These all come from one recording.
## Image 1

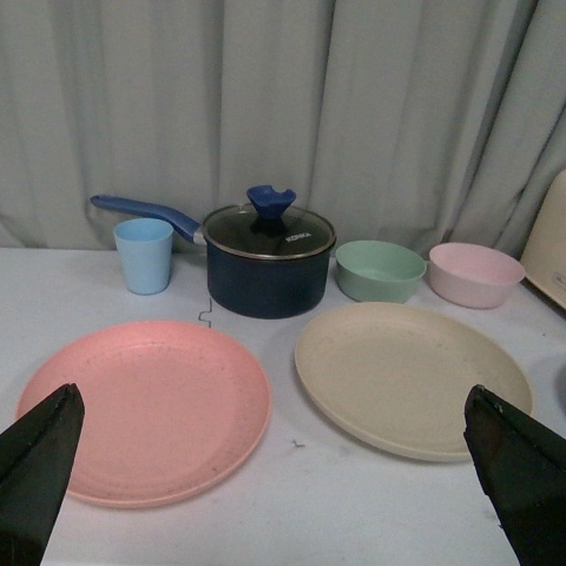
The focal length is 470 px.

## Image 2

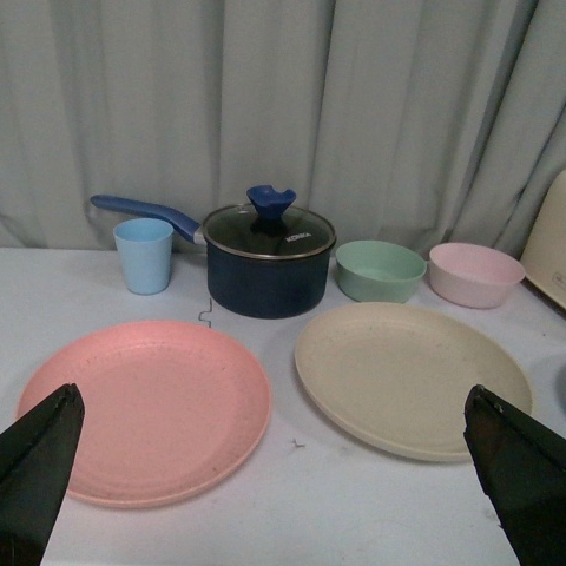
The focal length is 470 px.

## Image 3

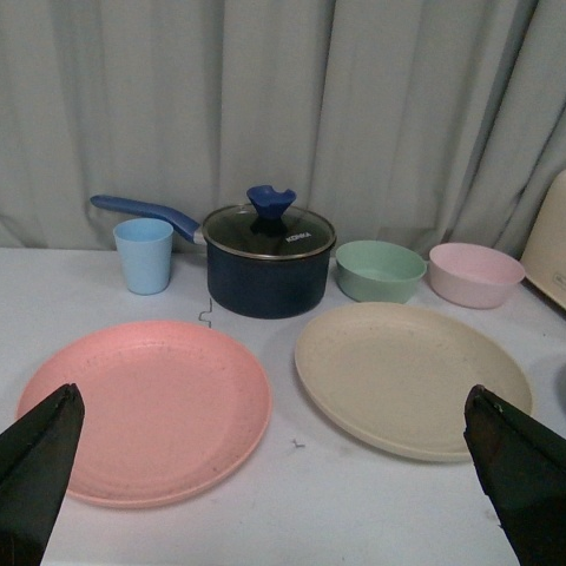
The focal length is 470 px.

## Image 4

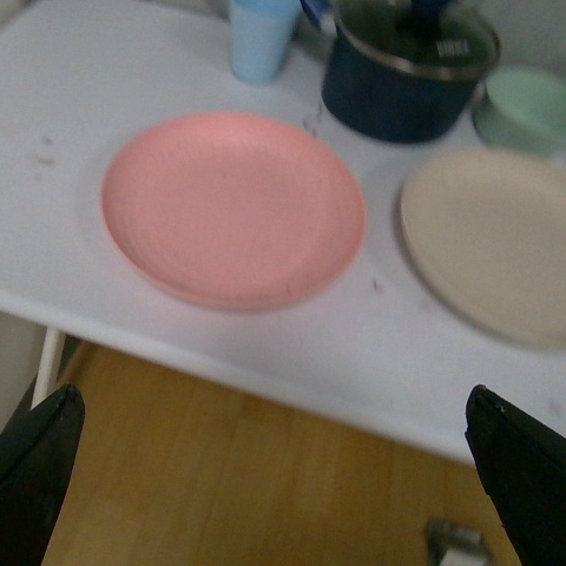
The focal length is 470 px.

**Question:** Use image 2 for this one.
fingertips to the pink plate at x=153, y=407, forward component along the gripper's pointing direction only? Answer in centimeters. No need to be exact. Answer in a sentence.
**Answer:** Measured along the approach axis, the fingertips are short of the pink plate at x=153, y=407 by 25 centimeters.

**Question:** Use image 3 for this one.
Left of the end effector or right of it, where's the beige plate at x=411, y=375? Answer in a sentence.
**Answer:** Horizontally, the beige plate at x=411, y=375 is offset from the gripper to the right.

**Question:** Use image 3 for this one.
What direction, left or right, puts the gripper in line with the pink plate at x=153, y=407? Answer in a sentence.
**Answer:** The pink plate at x=153, y=407 is positioned to the gripper's left.

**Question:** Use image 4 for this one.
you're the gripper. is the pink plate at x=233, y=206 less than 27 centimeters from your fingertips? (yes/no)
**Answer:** No

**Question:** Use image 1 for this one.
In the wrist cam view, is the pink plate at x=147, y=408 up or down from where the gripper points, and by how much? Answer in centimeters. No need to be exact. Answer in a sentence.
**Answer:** Relative to where the jaws point in the wrist view, the pink plate at x=147, y=408 is 25 centimeters down.

